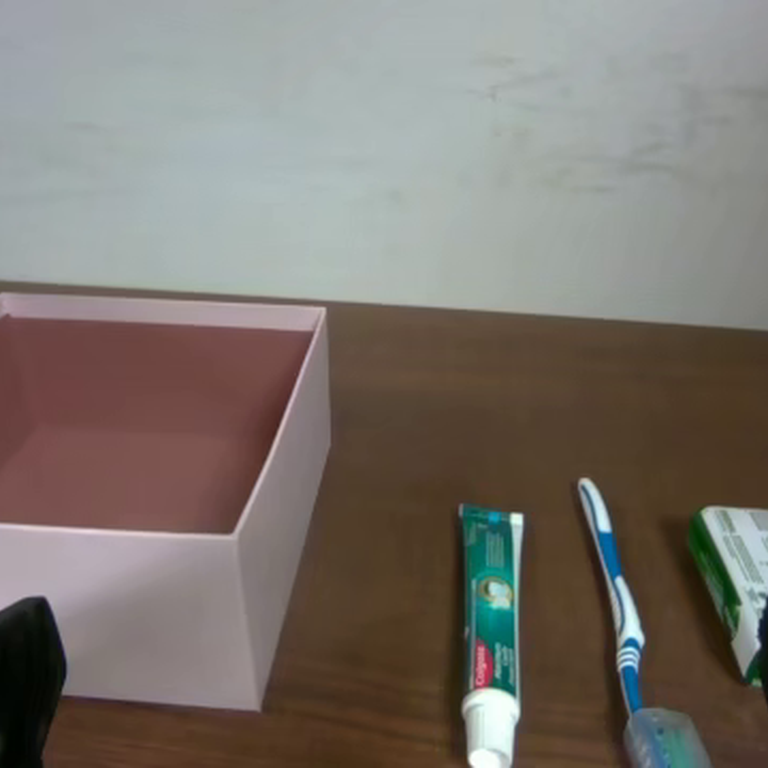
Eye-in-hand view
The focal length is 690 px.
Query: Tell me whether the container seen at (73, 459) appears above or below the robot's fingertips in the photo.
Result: above
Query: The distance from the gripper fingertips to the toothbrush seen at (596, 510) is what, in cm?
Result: approximately 29.7 cm
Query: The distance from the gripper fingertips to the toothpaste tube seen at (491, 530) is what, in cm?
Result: approximately 26.2 cm
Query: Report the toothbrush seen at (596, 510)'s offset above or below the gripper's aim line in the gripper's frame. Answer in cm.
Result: 14.5 cm down
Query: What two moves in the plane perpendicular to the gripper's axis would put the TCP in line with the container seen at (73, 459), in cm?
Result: 19.5 cm left, 14.5 cm down
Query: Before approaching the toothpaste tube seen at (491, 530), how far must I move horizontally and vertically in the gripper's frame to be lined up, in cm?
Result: 4.8 cm right, 14.2 cm down
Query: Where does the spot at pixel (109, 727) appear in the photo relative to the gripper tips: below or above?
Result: below
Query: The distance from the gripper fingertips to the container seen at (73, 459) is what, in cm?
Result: approximately 37.6 cm
